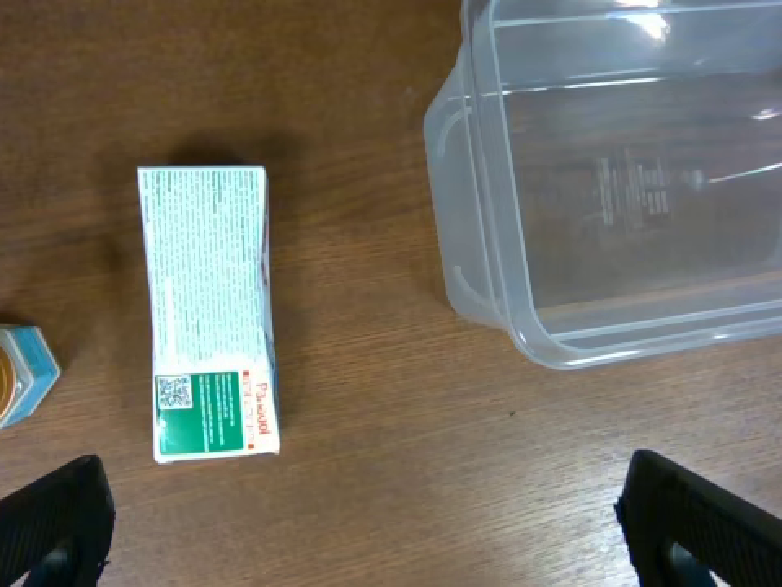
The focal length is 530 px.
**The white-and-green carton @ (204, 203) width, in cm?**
4.6cm.

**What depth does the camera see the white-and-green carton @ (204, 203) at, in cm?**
21.4cm.

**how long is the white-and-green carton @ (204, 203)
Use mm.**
117mm.

